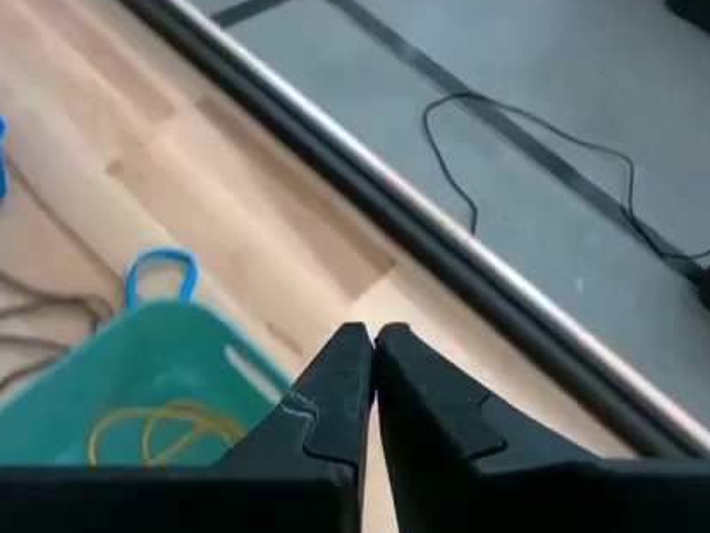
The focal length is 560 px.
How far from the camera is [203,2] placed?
1.683 meters

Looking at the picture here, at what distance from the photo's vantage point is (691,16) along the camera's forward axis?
208.6 cm

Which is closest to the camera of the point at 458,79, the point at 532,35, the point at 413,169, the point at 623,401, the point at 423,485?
the point at 423,485

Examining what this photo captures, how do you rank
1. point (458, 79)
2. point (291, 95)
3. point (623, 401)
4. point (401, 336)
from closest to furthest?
1. point (401, 336)
2. point (623, 401)
3. point (291, 95)
4. point (458, 79)

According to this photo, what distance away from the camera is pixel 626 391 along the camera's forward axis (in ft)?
0.978

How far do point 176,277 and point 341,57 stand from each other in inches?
59.43

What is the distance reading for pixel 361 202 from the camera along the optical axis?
340 mm

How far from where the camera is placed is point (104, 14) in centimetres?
39.1

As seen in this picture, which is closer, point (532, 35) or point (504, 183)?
point (504, 183)

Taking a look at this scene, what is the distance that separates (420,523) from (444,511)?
0.012 m

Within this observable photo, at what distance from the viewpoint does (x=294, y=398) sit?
0.241ft

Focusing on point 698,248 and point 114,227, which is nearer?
point 114,227

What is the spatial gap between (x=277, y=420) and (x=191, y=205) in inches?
10.88

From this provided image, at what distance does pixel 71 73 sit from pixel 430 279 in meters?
0.270

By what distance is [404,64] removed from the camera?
1.705m

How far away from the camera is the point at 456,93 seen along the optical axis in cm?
167.8

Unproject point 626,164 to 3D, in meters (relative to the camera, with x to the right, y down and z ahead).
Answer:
(0.790, -0.299, 1.657)

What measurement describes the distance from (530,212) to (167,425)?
1375 millimetres

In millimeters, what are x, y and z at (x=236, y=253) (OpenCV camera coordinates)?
(-67, -7, 314)

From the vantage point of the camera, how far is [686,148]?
1.740m

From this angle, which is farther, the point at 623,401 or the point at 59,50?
the point at 59,50

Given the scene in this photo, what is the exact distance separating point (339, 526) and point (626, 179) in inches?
70.36

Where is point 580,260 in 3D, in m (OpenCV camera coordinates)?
(0.570, -0.016, 1.446)
